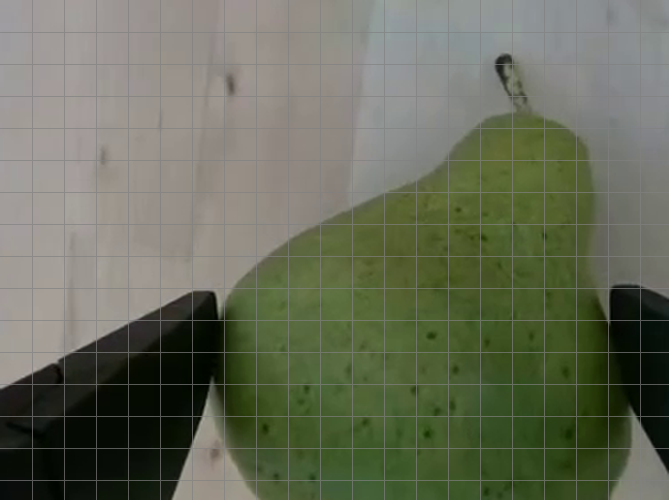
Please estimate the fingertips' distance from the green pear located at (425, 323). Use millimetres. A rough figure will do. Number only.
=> 24
